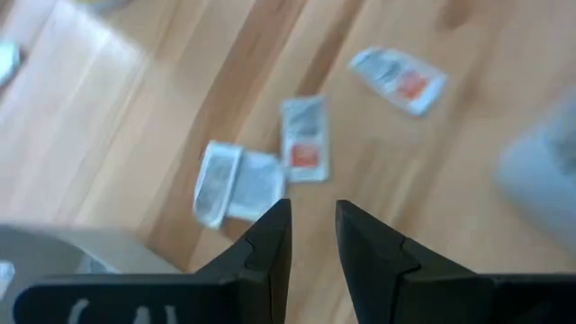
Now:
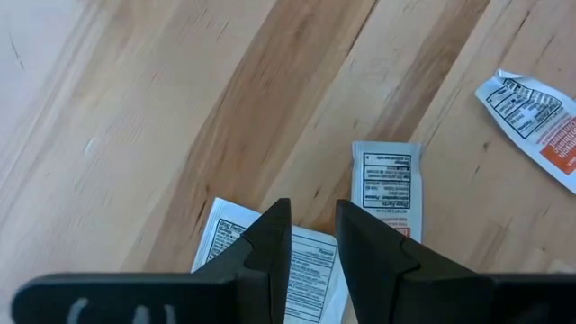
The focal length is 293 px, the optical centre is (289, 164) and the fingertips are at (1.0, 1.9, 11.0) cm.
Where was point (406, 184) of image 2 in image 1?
[314, 122]
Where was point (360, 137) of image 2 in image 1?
[289, 94]
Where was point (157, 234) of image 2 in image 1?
[172, 181]
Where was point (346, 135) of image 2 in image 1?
[282, 94]
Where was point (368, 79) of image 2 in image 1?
[300, 48]
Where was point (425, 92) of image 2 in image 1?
[326, 63]
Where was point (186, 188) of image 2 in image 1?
[193, 141]
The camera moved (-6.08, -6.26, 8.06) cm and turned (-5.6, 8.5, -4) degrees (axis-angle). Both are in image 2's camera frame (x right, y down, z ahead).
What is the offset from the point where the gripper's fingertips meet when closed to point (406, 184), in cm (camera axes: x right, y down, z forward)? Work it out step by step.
Match in image 1: (314, 122)
Lens distortion: small
With the camera's turn undone = (314, 122) rotated by (5.6, -8.5, 4) degrees = (274, 93)
Shift in x = 274 − 406 = -132 px
Pixels from centre = 274 − 289 = -15 px
Depth = (focal length × move right − pixels from centre × move ahead) / shift = (293 × (-6.08) − (-15) × 8.06) / (-132) = (-1781.44 − (-120.9)) / (-132) = -1660.54 / (-132) = 12.6 cm
Right of the camera = (x − centre x) × depth / focal length = (406 − 289) × 12.6 / 293 = 5.0 cm
Down from the camera = (y − centre y) × depth / focal length = (184 − 164) × 12.6 / 293 = 0.9 cm
Offset = (right, down, depth) − fingertips = (5.0, 0.9, 12.6) − (1.0, 1.9, 11.0) = (4.0, -1.0, 1.6) cm
Between the fingers? no
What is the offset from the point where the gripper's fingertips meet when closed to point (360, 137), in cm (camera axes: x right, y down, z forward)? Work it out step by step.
Match in image 1: (289, 94)
Lens distortion: small
With the camera's turn undone = (289, 94) rotated by (5.6, -8.5, 4) degrees = (251, 61)
Shift in x = 251 − 360 = -109 px
Pixels from centre = 251 − 289 = -38 px
Depth = (focal length × move right − pixels from centre × move ahead) / shift = (293 × (-6.08) − (-38) × 8.06) / (-109) = (-1781.44 − (-306.28)) / (-109) = -1475.16 / (-109) = 13.5 cm
Right of the camera = (x − centre x) × depth / focal length = (360 − 289) × 13.5 / 293 = 3.3 cm
Down from the camera = (y − centre y) × depth / focal length = (137 − 164) × 13.5 / 293 = -1.2 cm
Offset = (right, down, depth) − fingertips = (3.3, -1.2, 13.5) − (1.0, 1.9, 11.0) = (2.3, -3.1, 2.5) cm
Between the fingers? no
